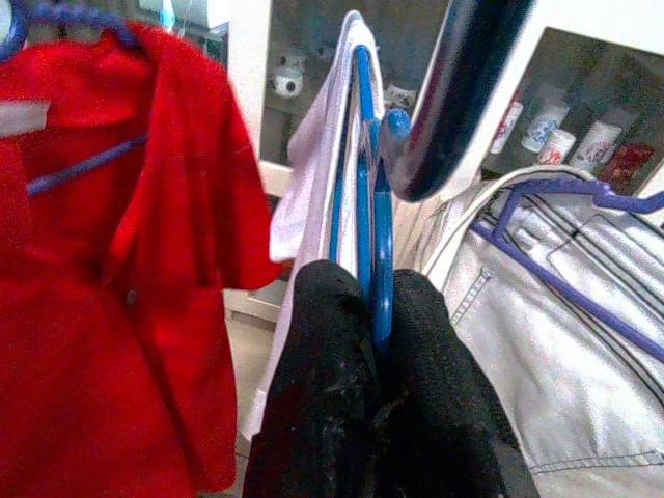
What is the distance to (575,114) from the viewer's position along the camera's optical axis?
2.171 feet

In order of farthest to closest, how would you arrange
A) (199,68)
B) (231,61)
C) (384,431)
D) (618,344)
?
(231,61), (199,68), (618,344), (384,431)

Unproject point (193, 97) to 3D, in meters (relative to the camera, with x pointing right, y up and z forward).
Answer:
(-0.107, 0.114, 0.322)

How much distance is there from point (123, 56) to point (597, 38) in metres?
0.56

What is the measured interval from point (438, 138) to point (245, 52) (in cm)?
70.3

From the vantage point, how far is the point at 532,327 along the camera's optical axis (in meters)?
0.26

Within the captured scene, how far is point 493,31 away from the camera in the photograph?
0.145ft

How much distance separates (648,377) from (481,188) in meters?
0.14

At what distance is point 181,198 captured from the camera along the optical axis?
351mm

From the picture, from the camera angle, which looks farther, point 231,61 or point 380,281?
point 231,61

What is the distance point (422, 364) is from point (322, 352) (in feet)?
0.05

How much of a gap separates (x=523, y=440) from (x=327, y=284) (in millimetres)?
287

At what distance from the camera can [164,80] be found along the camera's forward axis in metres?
0.30

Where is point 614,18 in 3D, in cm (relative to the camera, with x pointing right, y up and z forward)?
(34.8, 28.0, 51.5)

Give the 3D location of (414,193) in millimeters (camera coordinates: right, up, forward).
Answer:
(12, 8, 62)

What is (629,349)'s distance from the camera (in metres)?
0.23

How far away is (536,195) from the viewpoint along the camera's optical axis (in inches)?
9.32

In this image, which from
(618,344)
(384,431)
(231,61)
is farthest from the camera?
(231,61)

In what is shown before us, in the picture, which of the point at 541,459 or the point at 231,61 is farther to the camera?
the point at 231,61

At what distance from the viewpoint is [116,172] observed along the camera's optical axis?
1.023 ft

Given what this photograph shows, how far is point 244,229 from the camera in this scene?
1.461 feet

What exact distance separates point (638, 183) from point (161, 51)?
2.349 feet

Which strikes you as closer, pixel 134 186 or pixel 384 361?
pixel 384 361
